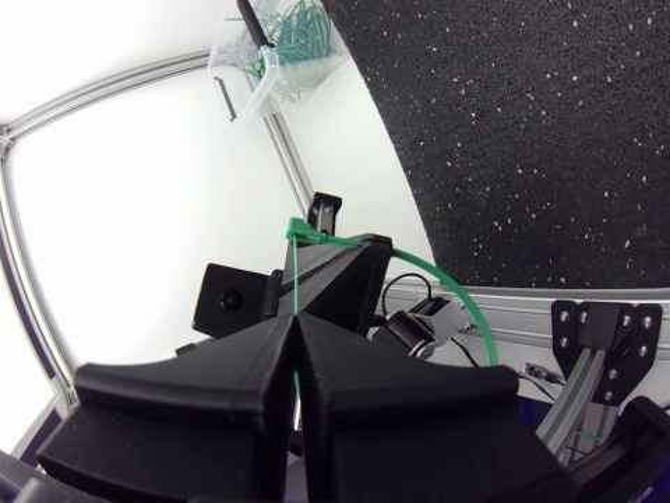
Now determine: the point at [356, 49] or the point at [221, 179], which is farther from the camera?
the point at [221, 179]

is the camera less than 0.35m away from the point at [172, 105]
no

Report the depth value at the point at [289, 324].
0.095m

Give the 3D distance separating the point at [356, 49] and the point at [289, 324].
0.500m

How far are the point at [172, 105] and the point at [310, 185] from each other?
0.423m

